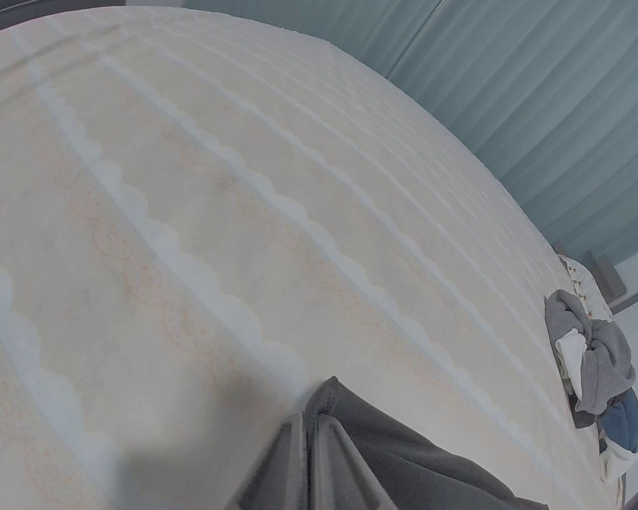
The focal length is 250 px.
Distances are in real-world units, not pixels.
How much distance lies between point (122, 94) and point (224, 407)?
9.76 inches

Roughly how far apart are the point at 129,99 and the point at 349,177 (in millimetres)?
201

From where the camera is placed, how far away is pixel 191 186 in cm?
13.4

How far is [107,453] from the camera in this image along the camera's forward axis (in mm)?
49

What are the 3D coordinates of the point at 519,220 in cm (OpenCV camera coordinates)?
(62.6, -12.7, 66.7)

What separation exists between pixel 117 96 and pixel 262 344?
9.06 inches

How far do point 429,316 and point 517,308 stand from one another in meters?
0.207

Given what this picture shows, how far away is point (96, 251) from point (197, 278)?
0.050 meters

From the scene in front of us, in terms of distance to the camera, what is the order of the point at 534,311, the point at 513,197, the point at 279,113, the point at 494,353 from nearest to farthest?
the point at 494,353, the point at 279,113, the point at 534,311, the point at 513,197

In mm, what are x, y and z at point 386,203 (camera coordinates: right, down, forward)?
(63, -49, 230)

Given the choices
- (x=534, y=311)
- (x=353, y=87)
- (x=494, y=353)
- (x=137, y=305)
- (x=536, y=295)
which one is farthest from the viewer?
(x=353, y=87)

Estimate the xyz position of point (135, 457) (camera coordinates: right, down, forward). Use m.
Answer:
(-0.063, 0.066, 0.054)

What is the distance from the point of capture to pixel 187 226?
0.118 metres

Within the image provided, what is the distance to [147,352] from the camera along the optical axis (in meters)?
0.078

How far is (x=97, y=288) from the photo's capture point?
80mm

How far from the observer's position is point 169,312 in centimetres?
9.1

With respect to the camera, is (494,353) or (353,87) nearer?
(494,353)

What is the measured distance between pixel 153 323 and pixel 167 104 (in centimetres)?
18.6

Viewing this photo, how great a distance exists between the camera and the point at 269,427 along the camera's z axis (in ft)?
0.270

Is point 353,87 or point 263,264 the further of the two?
point 353,87

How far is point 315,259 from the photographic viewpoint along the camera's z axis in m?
0.146

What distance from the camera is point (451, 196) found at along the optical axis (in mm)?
356

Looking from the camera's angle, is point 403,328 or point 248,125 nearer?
point 403,328
